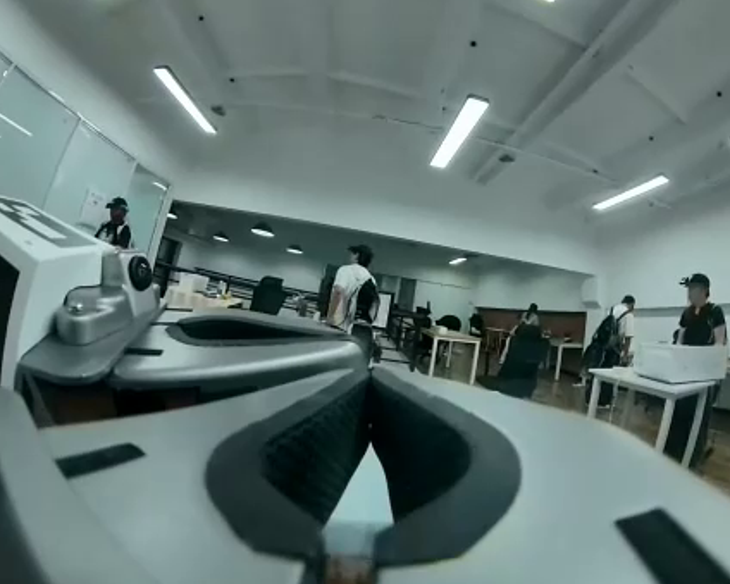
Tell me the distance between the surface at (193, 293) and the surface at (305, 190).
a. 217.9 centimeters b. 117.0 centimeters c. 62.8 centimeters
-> a
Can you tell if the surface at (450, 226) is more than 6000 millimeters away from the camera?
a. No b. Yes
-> a
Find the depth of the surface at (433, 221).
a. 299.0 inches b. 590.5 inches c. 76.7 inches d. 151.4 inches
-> d
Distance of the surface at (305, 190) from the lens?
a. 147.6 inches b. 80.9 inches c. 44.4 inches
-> a
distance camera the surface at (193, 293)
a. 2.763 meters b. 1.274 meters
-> a
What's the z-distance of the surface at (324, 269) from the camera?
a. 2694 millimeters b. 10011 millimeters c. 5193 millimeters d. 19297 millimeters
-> c
